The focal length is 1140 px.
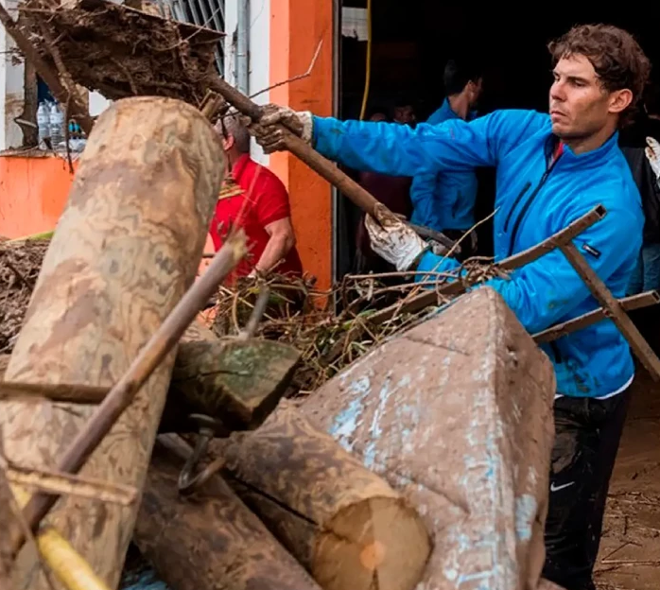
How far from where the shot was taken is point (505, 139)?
3.68 m

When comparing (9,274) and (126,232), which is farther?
(9,274)

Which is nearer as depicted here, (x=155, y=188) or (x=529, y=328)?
(x=155, y=188)

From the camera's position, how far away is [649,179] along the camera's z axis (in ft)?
23.2

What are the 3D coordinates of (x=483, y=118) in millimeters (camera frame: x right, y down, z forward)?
(502, -576, 3746)

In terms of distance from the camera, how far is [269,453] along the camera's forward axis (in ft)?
6.68

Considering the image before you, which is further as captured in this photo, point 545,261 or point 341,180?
point 341,180

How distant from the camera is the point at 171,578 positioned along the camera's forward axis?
184 cm

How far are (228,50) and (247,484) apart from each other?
4.87 m

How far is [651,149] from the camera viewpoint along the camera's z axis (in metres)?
5.65

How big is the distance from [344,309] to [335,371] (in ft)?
0.87

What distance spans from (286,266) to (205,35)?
6.67 feet

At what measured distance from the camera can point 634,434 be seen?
23.5 feet

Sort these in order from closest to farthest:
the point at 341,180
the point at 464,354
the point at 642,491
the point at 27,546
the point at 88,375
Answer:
the point at 27,546
the point at 88,375
the point at 464,354
the point at 341,180
the point at 642,491

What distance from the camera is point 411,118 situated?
316 inches

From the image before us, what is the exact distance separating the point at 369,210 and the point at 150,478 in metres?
1.97

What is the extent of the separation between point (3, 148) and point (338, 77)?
3.81 meters

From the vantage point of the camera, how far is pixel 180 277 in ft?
6.16

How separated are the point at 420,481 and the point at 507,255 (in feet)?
5.62

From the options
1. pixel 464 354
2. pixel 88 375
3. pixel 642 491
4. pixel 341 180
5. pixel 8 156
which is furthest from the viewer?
pixel 8 156

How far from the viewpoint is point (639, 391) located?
840 cm

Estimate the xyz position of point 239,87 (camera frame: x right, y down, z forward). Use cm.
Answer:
(-51, -117, 644)

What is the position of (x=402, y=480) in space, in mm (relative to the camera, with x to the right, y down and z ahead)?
(129, 331, 2036)
